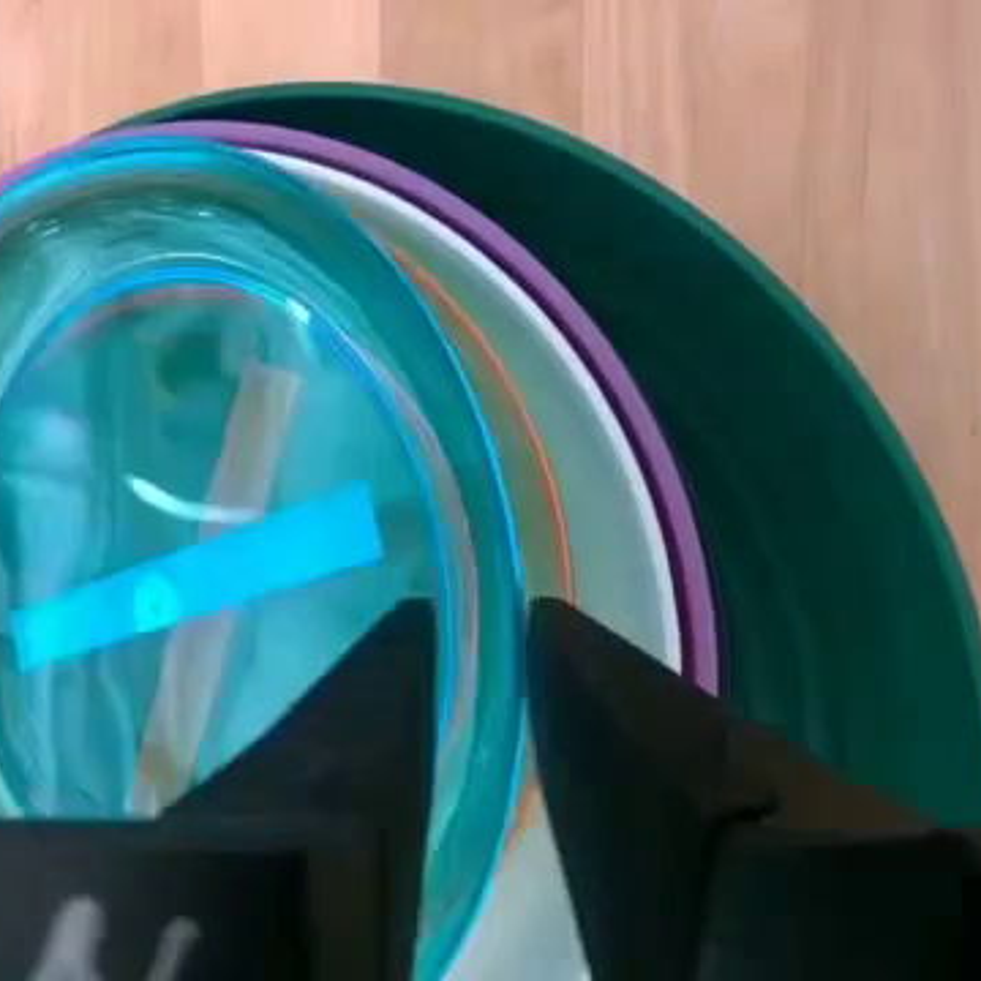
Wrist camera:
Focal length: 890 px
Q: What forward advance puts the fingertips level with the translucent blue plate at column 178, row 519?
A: 0.068 meters
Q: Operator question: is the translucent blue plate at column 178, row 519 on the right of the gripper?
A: no
